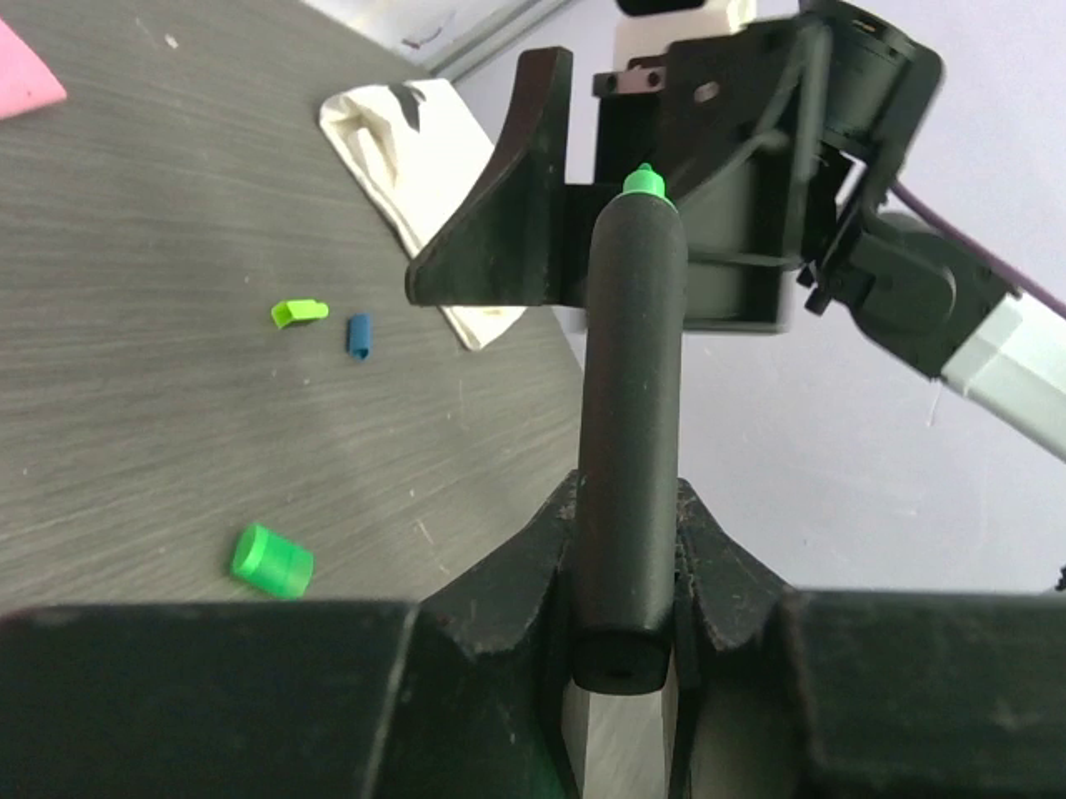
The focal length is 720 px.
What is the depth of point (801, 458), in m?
0.786
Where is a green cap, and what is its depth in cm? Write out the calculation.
Location: (270, 565)
Edges: (238, 545), (309, 581)
Size in pixels = √((309 - 238)² + (581 - 545)²) = 80 px
Actual size ≈ 3.4 cm
Distance = focal length · actual size / size in pixels = 720 · 3.4 / 80 = 30.6 cm
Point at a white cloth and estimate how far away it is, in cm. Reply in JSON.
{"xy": [413, 157], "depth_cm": 57.8}
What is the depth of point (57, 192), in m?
0.315
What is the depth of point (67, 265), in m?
0.304
